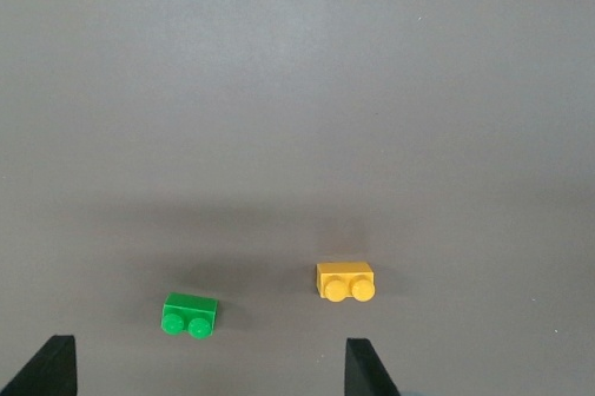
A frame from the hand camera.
[request] If the robot visits the glossy yellow block at (341,281) first and then the green two-stud brick at (192,314), which way does it travel between them, right or left?
[reply] left
[request] Turning the picture 90 degrees anticlockwise into portrait, which half would hold the green two-stud brick at (192,314), the bottom or top?
[reply] bottom
